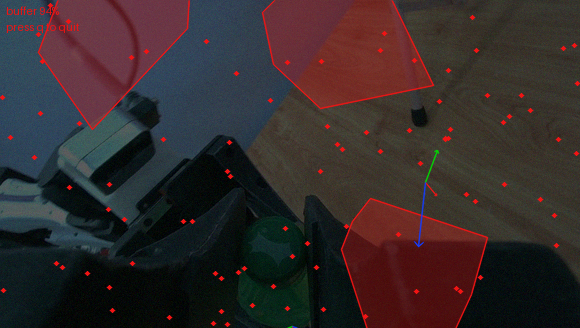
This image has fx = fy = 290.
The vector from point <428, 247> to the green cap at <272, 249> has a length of 10 centimeters.
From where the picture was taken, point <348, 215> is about 44 centimeters away.
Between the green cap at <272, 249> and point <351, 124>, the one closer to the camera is the green cap at <272, 249>.
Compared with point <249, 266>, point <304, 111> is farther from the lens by 52 centimeters.
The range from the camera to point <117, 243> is 17 centimeters.
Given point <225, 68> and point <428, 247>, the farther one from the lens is point <225, 68>.
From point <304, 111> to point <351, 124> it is 15 centimeters.
